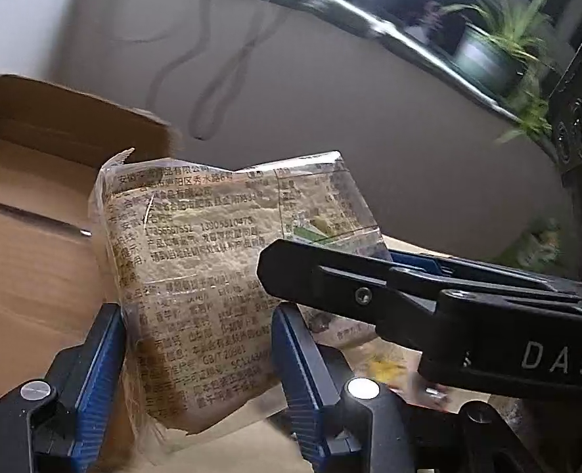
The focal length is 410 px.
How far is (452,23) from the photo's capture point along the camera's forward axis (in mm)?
1230

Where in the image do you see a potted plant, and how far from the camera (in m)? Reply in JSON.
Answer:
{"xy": [502, 42], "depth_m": 0.685}

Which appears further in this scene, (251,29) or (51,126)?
(251,29)

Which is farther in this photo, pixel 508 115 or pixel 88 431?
pixel 508 115

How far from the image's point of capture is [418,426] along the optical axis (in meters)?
0.08

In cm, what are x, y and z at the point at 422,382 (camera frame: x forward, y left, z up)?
(34.2, -12.6, -13.3)

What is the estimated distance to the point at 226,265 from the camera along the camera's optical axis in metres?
0.12

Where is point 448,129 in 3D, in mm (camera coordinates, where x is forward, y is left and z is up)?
(752, -326, 205)

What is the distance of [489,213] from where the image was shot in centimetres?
93.2

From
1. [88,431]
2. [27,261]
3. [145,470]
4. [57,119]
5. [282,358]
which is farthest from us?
[57,119]

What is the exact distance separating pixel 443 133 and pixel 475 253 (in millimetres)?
418

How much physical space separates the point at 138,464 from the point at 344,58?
63.8 centimetres

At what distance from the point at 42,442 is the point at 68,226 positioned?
227 mm

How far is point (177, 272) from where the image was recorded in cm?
11.3

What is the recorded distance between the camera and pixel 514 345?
0.07m

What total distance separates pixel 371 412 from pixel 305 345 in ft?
0.09

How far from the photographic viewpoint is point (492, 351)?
0.07m

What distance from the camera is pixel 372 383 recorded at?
8.5 centimetres
